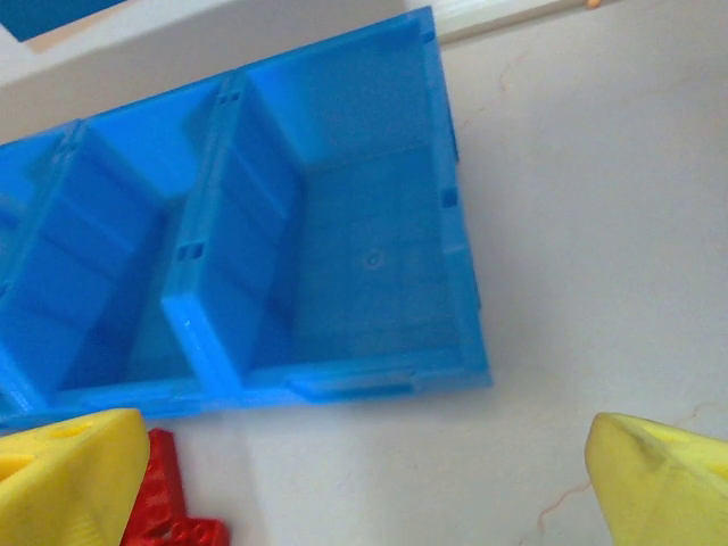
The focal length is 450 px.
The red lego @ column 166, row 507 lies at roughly 28.0 cm from the camera.
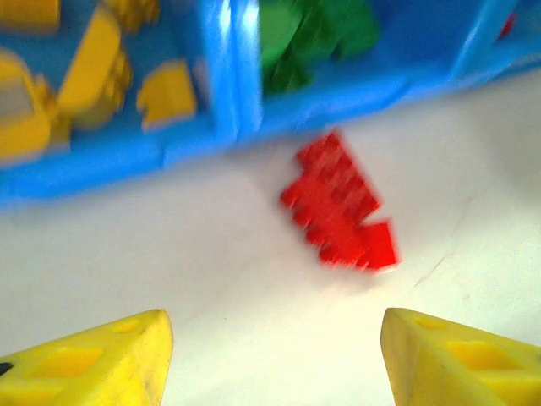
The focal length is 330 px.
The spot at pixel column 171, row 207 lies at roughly 22.3 cm from the camera.
